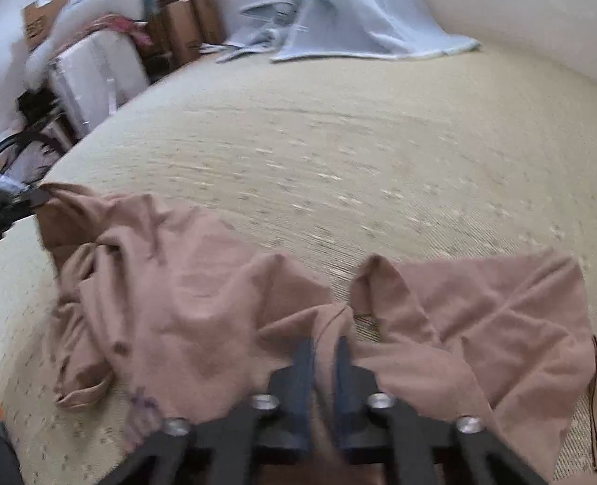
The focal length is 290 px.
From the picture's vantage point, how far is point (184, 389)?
4.97 inches

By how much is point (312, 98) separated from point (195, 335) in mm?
410

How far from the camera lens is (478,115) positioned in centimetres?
32.7

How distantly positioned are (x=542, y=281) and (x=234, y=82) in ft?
2.18

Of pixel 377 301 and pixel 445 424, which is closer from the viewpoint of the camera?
pixel 445 424

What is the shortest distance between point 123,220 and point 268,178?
151mm

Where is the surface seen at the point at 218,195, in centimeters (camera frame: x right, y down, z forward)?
(-8.5, -5.0, 29.6)

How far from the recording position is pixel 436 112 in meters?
0.34

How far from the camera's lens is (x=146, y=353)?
0.14 metres

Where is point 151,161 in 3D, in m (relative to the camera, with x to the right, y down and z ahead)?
(-0.237, -0.133, 0.408)

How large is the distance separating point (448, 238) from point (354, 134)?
18.2 cm

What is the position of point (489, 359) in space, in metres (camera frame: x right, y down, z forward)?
(0.107, 0.064, 0.127)

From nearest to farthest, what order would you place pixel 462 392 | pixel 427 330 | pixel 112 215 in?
pixel 462 392
pixel 427 330
pixel 112 215

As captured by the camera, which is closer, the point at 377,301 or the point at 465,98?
the point at 377,301

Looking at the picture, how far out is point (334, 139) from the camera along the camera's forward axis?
1.066 feet

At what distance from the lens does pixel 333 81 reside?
472 mm

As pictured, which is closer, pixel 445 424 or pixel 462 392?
pixel 445 424

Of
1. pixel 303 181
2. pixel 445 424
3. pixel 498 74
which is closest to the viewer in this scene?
pixel 445 424

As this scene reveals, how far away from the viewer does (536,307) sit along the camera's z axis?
13.5cm

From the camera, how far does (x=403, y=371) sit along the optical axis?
0.378 feet

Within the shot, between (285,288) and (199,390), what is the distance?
2.90 inches

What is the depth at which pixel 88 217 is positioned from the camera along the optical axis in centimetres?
21.2

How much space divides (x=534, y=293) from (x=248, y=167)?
0.30 m
